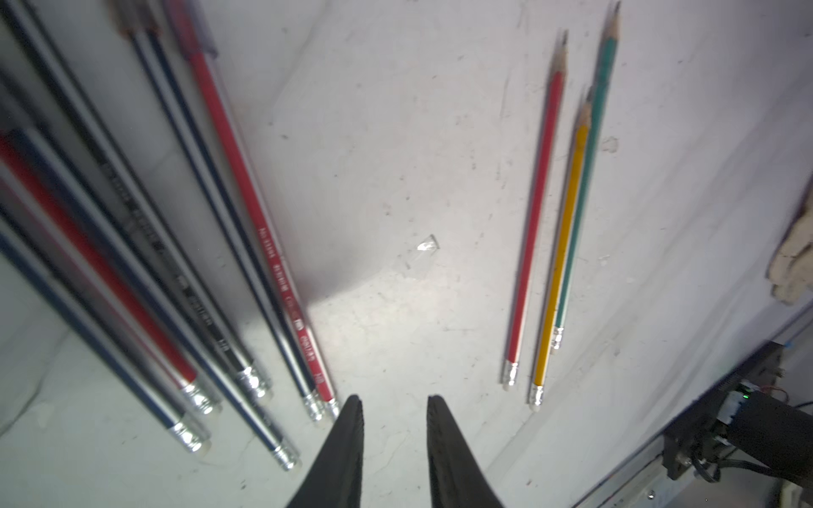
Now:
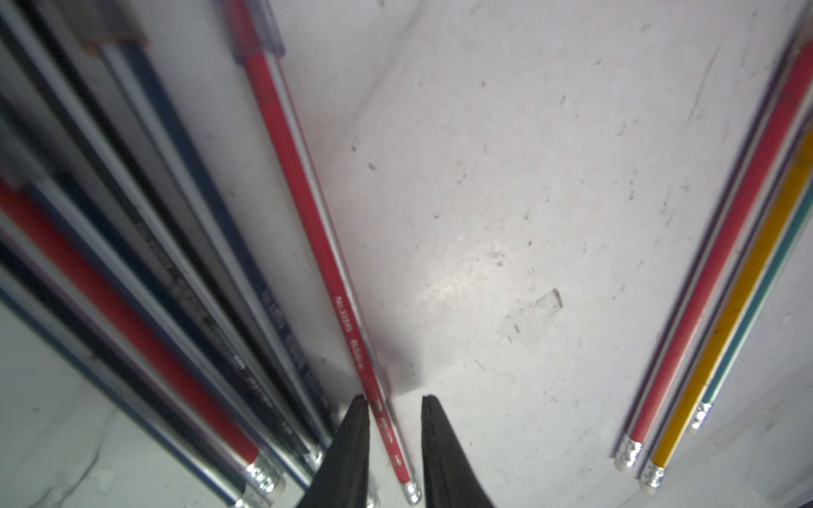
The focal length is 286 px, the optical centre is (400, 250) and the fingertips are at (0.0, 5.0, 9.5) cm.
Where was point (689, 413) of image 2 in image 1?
[549, 337]
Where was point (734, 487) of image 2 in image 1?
[605, 410]
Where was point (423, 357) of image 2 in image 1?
[336, 289]
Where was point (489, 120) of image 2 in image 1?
[366, 109]
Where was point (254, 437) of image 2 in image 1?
[195, 356]
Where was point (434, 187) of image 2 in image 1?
[332, 154]
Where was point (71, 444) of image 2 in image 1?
[14, 375]
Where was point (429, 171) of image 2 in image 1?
[327, 142]
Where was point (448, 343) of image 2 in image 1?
[355, 277]
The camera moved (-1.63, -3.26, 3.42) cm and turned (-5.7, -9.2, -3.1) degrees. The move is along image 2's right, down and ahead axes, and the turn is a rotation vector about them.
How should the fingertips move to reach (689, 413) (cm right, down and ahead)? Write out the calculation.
In image 1: (549, 337)
Lens distortion: small
Without the rotation = (549, 337) rotated by (5.7, 9.2, 3.1) degrees = (603, 324)
Disparity in y = 324 - 413 = -89 px
Pixels from centre = 324 - 250 = 74 px
Depth = (focal length × move down - pixels from centre × move ahead) / disparity = (286 × (-3.26) - 74 × 3.42) / (-89) = (-932.36 - 253.08) / (-89) = -1185.44 / (-89) = 13.3 cm
Right of the camera ≈ 13.5 cm
Down from the camera ≈ 7.1 cm
From the fingertips = (right, down, depth) - fingertips = (13.5, 7.1, 13.3) - (0.0, 5.0, 9.5) = (13.5, 2.1, 3.8) cm
Would the fingertips close on that exact spot? no
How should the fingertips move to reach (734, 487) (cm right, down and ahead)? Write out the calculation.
In image 1: (605, 410)
Lens distortion: small
Without the rotation = (605, 410) rotated by (5.7, 9.2, 3.1) degrees = (660, 406)
Disparity in y = 406 - 487 = -81 px
Pixels from centre = 406 - 250 = 156 px
Depth = (focal length × move down - pixels from centre × move ahead) / disparity = (286 × (-3.26) - 156 × 3.42) / (-81) = (-932.36 - 533.52) / (-81) = -1465.88 / (-81) = 18.1 cm
Right of the camera ≈ 21.3 cm
Down from the camera ≈ 14.1 cm
From the fingertips = (right, down, depth) - fingertips = (21.3, 14.1, 18.1) - (0.0, 5.0, 9.5) = (21.3, 9.1, 8.6) cm
Would the fingertips close on that exact spot? no
